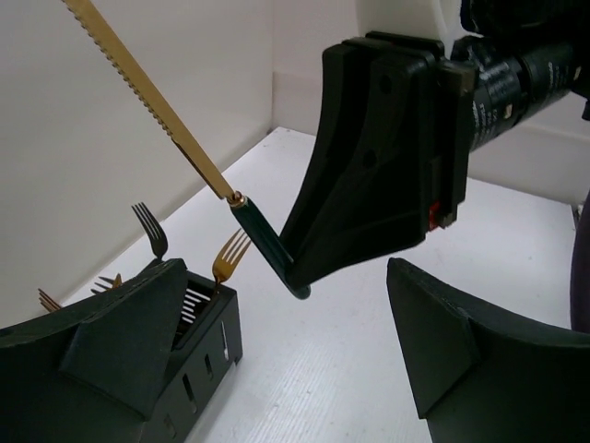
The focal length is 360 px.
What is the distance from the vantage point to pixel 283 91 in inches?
35.28

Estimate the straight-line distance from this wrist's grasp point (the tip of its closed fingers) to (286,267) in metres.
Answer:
0.044

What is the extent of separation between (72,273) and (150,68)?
316 millimetres

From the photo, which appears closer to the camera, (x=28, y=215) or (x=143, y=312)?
(x=143, y=312)

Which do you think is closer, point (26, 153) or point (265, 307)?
point (26, 153)

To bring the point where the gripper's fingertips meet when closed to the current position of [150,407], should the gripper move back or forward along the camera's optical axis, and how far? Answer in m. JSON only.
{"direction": "back", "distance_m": 0.036}

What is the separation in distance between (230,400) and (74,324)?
38.1cm

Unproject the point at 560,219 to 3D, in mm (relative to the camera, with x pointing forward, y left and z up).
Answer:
(717, -529, 15)

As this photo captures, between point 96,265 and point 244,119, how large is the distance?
0.449 metres

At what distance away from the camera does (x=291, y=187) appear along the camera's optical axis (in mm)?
747

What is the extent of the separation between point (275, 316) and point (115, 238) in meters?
0.285

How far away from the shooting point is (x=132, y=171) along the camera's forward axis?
1.822 feet

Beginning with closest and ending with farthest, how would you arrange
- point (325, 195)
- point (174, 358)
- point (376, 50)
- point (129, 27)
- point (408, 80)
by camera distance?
point (408, 80)
point (376, 50)
point (325, 195)
point (174, 358)
point (129, 27)

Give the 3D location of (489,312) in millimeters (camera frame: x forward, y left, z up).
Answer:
(87, -46, -21)

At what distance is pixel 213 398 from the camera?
416 millimetres

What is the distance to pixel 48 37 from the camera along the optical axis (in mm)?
381

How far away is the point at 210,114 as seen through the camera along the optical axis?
694 mm

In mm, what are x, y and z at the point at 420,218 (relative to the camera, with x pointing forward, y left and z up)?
(191, -65, 4)

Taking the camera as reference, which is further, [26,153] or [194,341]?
[26,153]

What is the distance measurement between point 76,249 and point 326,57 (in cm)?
47.5

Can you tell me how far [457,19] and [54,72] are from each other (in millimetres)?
428

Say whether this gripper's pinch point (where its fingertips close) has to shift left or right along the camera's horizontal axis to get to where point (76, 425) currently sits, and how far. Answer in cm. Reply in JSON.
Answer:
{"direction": "left", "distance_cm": 4.2}

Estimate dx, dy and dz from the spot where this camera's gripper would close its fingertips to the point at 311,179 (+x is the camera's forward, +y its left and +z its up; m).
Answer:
(0.049, -0.013, 0.042)

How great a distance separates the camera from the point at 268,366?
17.71 inches

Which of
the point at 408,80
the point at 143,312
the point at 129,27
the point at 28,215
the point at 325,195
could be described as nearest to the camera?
the point at 143,312

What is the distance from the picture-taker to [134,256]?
22.81 inches

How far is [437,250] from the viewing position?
2.055ft
